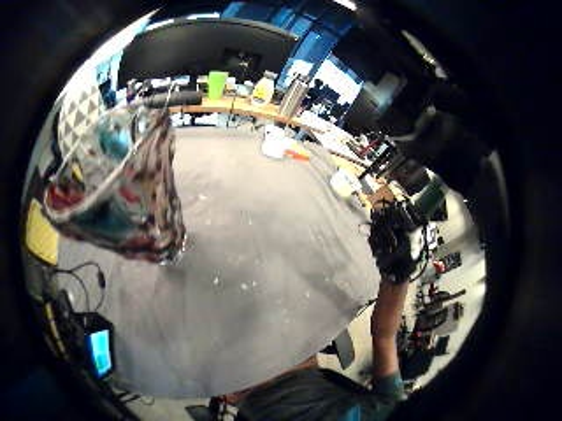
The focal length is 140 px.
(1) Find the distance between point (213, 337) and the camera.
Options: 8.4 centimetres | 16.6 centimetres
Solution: 16.6 centimetres
